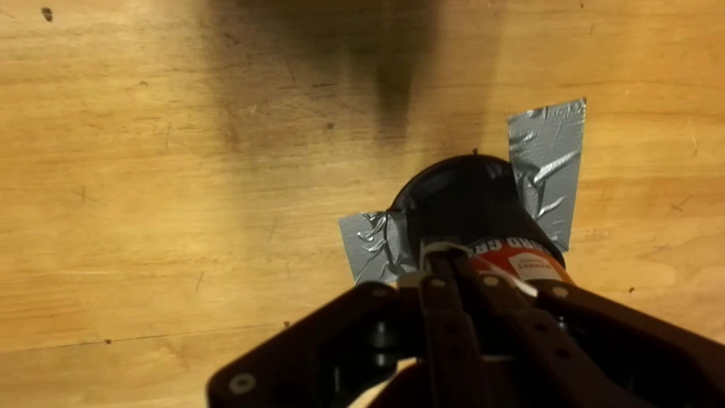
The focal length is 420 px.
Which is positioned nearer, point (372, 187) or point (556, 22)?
point (556, 22)

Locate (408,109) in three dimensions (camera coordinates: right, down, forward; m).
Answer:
(0.026, -0.057, 0.243)

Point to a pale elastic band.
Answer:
(444, 247)

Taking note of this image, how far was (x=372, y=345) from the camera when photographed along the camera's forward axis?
12.1 centimetres

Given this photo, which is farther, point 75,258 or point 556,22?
point 75,258

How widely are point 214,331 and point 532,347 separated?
29.2 centimetres

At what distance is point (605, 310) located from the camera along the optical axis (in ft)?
0.364

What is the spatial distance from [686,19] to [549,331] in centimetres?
23.3

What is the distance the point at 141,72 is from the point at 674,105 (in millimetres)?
314

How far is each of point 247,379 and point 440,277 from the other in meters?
0.068

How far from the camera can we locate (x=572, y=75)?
24.3 centimetres

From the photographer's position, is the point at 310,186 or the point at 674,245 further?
the point at 674,245

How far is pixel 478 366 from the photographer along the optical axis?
0.276ft

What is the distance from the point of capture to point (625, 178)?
11.48 inches

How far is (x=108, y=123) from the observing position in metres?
0.228

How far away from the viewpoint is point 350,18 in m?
0.211

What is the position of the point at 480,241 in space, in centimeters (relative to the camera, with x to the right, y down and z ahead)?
(6.2, 1.9, 22.1)

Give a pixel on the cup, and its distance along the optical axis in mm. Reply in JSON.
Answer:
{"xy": [461, 198], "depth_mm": 252}

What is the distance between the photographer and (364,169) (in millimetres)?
263
